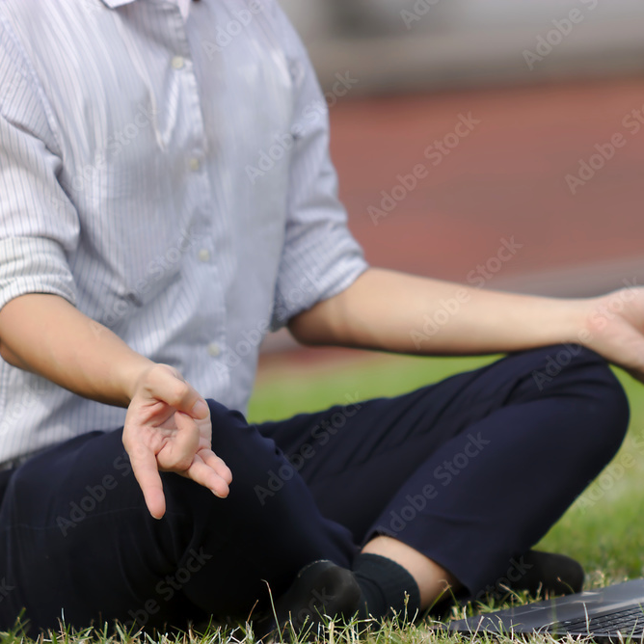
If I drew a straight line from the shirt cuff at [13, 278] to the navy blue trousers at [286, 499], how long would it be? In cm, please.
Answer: 35.4
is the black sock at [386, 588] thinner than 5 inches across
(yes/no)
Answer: yes
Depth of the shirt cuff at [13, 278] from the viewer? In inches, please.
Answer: 71.4
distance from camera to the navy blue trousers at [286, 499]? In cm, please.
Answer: 179.2
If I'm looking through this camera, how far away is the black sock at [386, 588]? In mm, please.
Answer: 1872
